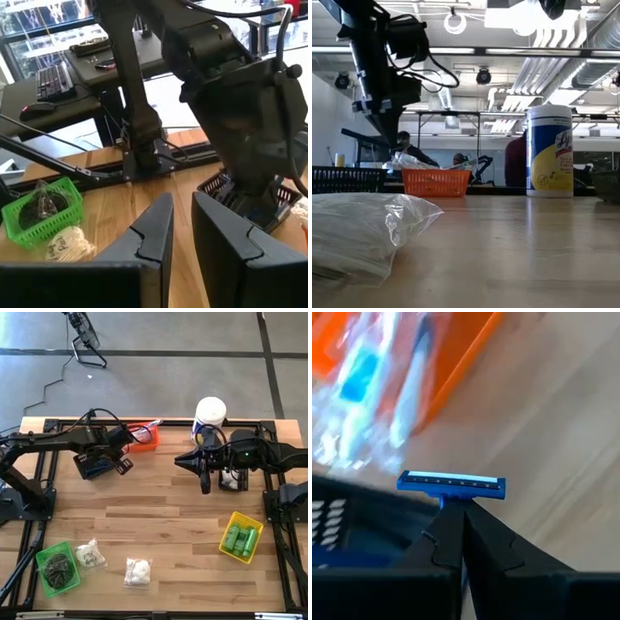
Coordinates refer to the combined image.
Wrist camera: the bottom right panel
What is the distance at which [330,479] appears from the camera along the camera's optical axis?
157 mm

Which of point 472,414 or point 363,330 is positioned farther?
point 472,414

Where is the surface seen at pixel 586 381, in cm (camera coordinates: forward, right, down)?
(21.0, 8.6, -6.1)

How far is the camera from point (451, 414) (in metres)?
0.212

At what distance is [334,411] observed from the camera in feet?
0.430

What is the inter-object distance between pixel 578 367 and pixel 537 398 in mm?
37

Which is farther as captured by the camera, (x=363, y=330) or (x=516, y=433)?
(x=516, y=433)

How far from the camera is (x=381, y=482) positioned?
0.211 m

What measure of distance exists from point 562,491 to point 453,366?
4.77 inches

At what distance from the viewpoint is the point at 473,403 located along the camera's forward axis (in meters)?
0.212

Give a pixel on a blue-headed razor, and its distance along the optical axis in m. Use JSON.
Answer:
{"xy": [451, 484], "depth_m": 0.099}

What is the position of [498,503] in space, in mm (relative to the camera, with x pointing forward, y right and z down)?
(208, 23, 27)

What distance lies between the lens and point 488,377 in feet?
0.698

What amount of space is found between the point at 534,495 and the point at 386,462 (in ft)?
0.383

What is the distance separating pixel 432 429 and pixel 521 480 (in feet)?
0.251

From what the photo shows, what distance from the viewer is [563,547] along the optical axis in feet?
0.672

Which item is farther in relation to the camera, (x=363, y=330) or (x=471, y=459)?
(x=471, y=459)

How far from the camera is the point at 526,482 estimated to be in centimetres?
20.8
